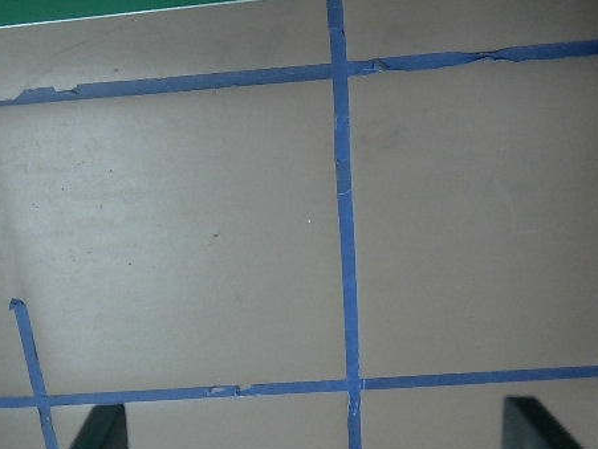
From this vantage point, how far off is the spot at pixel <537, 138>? The depth of the spot at pixel <537, 138> is 413 millimeters.
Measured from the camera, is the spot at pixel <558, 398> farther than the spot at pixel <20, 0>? Yep
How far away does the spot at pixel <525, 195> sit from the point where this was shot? In this image, the depth of the spot at pixel <525, 195> is roughly 427 millimeters.
